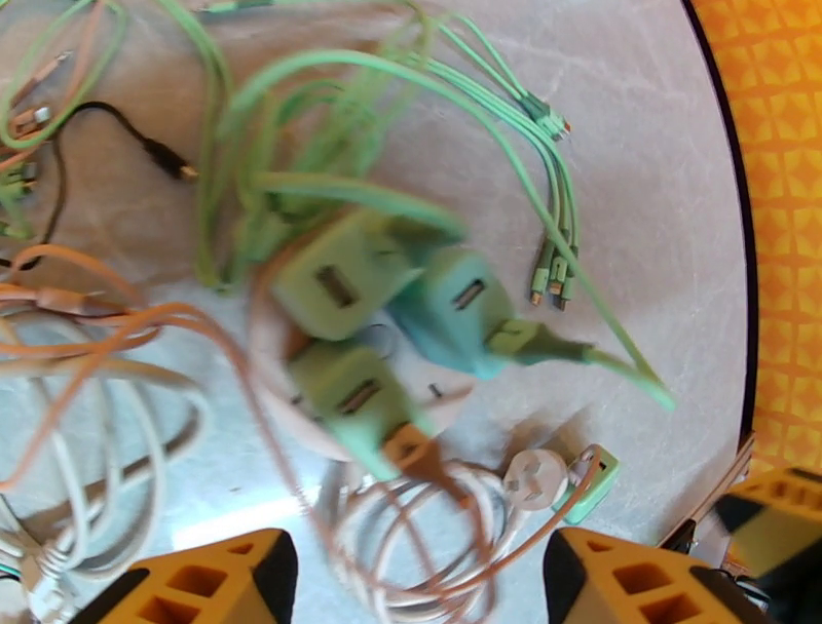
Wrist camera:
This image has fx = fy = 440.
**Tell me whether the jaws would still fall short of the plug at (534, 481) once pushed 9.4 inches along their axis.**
no

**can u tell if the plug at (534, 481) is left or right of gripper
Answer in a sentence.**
The side of the gripper that the plug at (534, 481) is on is the right.

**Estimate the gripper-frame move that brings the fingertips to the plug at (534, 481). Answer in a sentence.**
Go 2.6 inches to the right, 3.8 inches down and 4.0 inches forward.

